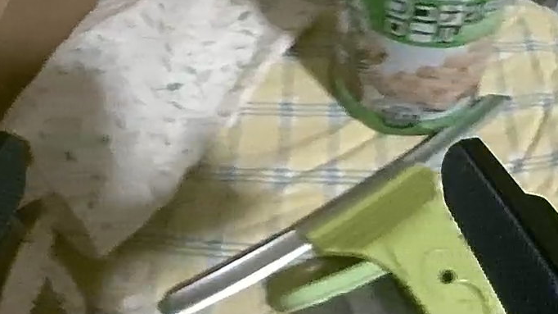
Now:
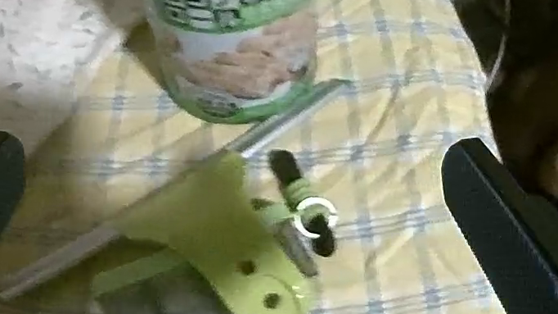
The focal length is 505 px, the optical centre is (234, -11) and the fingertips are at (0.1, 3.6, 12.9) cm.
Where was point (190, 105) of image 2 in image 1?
[367, 115]
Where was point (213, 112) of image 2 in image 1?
[391, 123]
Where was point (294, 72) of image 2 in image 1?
[474, 87]
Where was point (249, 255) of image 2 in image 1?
[447, 265]
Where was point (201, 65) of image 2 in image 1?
[402, 77]
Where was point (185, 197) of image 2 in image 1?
[378, 208]
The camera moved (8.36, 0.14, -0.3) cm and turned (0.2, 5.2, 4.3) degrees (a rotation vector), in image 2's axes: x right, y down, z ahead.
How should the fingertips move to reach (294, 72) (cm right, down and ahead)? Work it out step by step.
Match in image 1: (474, 87)
Lens distortion: too large to triangulate
Estimated depth ≈ 27.8 cm
Right of the camera = (x - centre x) × depth / focal length = (294 - 234) × 27.8 / 505 = 3.3 cm
Down from the camera = (y - centre y) × depth / focal length = (72 - (-11)) × 27.8 / 505 = 4.6 cm
From the fingertips = (right, down, depth) - fingertips = (3.3, 4.6, 27.8) - (0.1, 3.6, 12.9) = (3.2, 1.0, 14.9) cm
Would the fingertips close on that exact spot? no
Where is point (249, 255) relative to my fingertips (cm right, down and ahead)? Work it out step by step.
Match in image 1: (447, 265)
Lens distortion: too large to triangulate
Estimated depth ≈ 20.4 cm
Right of the camera ≈ 0.7 cm
Down from the camera ≈ 11.9 cm
From the fingertips = (right, down, depth) - fingertips = (0.7, 11.9, 20.4) - (0.1, 3.6, 12.9) = (0.6, 8.3, 7.5) cm
Would the fingertips close on that exact spot? no
